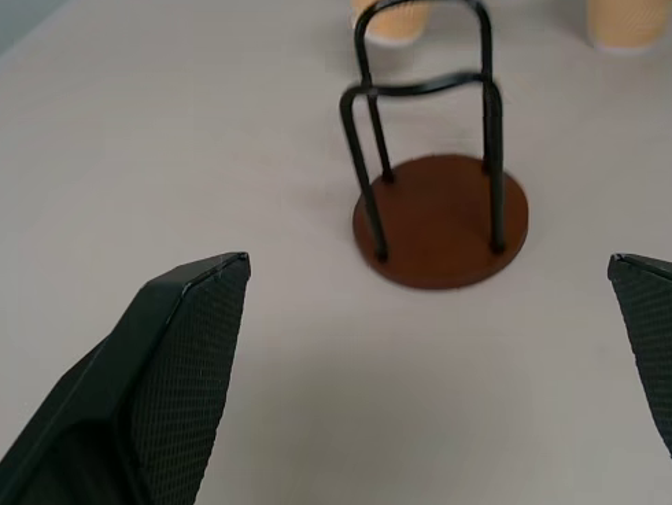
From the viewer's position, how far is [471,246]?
0.935 feet

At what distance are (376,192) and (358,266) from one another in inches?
2.01

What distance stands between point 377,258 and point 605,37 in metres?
0.25

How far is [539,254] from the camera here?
0.28 meters

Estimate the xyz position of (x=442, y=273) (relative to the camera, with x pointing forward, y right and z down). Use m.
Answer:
(0.278, 0.055, 0.011)

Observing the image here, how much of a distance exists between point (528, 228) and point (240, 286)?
9.12 inches

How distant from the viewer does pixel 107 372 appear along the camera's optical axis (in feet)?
0.21

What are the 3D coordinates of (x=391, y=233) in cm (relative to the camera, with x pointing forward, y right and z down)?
(30.4, 3.2, -1.1)

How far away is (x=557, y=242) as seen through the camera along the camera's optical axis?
0.936 feet

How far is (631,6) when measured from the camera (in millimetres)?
352

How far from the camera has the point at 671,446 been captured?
82mm

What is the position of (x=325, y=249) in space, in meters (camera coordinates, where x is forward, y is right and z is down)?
(0.321, -0.006, -0.002)

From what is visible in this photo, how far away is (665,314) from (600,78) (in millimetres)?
336

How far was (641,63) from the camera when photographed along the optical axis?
1.191 ft

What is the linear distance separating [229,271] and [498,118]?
0.16m

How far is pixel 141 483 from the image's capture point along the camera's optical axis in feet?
0.21

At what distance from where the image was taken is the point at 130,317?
0.240 feet

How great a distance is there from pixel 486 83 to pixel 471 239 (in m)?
0.10
